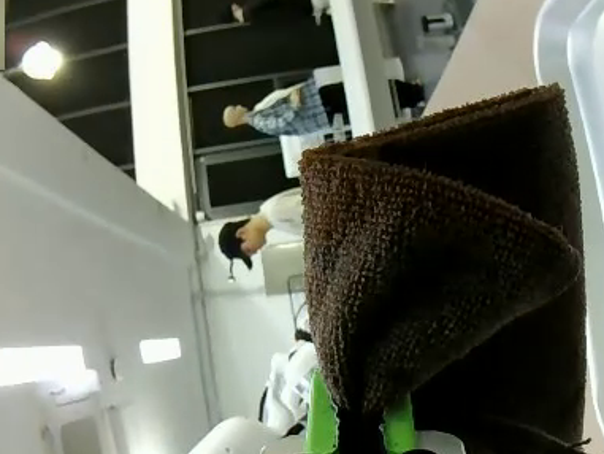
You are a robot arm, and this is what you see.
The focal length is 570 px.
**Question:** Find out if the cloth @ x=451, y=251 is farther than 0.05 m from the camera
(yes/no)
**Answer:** Yes

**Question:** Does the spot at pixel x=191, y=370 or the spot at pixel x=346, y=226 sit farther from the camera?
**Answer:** spot at pixel x=191, y=370

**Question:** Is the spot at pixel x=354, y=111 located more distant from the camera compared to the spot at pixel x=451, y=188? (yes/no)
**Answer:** Yes

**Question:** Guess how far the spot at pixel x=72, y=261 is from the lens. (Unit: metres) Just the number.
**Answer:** 3.28

